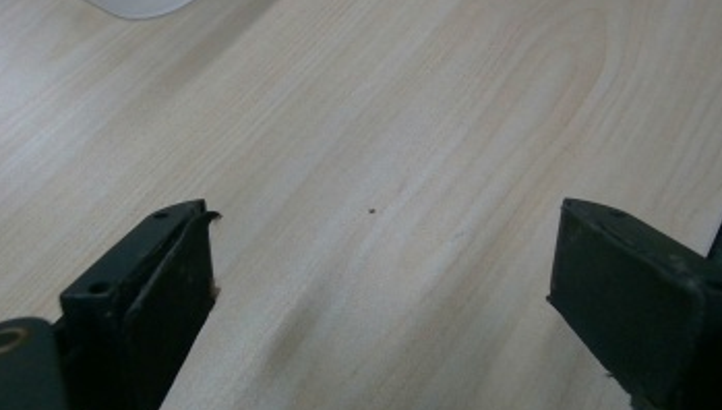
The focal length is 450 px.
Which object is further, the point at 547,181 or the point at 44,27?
the point at 44,27

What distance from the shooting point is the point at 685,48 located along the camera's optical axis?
0.518 feet

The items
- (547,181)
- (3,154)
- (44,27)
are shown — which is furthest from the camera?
(44,27)

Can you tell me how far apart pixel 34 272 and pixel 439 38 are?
0.532 ft

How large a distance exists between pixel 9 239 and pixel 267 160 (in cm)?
9.0

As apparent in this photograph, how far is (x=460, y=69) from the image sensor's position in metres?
0.163

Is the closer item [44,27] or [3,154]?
[3,154]

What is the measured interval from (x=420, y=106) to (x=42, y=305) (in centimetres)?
13.7

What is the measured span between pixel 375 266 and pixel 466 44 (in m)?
0.094

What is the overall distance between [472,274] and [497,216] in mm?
20

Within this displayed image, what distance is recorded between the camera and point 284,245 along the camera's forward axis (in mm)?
136

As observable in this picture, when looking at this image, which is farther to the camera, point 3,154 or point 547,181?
point 3,154

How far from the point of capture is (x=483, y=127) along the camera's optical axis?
15.0 cm

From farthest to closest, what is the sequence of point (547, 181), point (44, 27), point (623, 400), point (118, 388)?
point (44, 27)
point (547, 181)
point (623, 400)
point (118, 388)

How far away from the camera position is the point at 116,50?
0.183 meters

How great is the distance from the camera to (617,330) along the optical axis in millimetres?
78

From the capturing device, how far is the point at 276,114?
0.160m

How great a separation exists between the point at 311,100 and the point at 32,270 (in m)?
0.107

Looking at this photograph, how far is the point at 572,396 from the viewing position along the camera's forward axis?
0.112 m

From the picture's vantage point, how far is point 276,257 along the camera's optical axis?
13.5 cm

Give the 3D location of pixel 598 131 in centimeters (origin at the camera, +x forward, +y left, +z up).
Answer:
(14.6, -7.7, 2.4)

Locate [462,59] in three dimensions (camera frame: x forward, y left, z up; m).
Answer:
(0.165, -0.037, 0.054)

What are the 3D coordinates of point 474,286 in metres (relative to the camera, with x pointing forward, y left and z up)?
(0.126, -0.031, -0.023)
